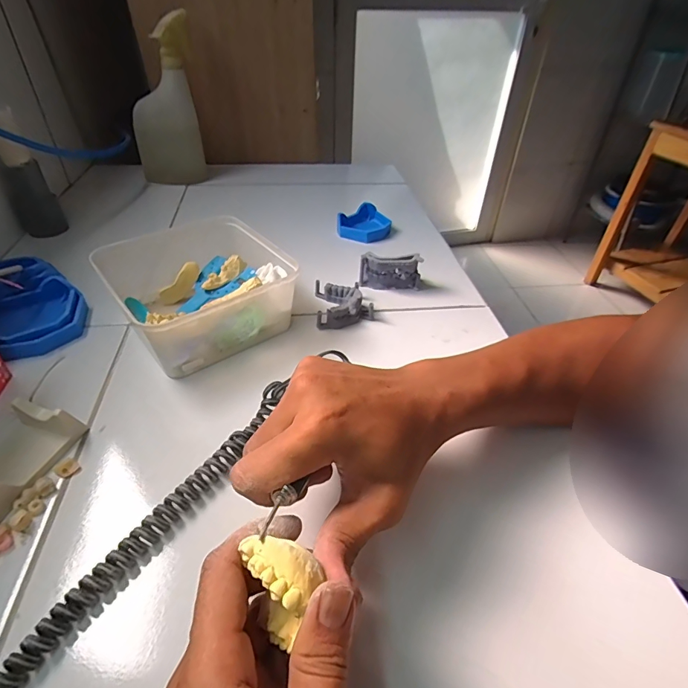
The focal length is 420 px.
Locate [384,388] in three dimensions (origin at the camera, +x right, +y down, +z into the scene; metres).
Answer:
(0.026, 0.028, 0.264)

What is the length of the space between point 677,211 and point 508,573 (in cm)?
218.7

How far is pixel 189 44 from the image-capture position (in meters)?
0.669

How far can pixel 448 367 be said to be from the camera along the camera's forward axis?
298mm

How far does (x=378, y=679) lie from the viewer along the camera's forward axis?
22.9 cm

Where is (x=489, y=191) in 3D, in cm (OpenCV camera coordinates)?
(71.2, -74.8, 207.6)

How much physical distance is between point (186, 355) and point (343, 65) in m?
1.336

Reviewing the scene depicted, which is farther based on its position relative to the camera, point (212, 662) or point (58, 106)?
point (58, 106)

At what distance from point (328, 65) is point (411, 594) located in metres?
1.500

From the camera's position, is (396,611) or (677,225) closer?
(396,611)

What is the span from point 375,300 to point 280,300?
0.124 m

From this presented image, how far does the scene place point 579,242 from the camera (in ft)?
7.081

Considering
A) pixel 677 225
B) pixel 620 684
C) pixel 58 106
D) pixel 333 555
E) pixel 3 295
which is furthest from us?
pixel 677 225

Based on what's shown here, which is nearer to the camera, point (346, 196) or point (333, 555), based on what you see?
point (333, 555)

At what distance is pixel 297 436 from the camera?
222mm

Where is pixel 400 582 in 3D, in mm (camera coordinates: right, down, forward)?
(36, 150, 268)

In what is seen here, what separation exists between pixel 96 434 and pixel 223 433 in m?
0.103

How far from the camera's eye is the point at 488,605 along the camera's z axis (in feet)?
0.862

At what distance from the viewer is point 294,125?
791 millimetres

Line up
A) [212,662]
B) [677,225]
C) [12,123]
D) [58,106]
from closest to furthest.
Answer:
[212,662], [12,123], [58,106], [677,225]

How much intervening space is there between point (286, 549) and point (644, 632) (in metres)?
0.225

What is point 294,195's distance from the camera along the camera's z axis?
2.625 feet

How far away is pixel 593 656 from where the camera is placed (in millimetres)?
243
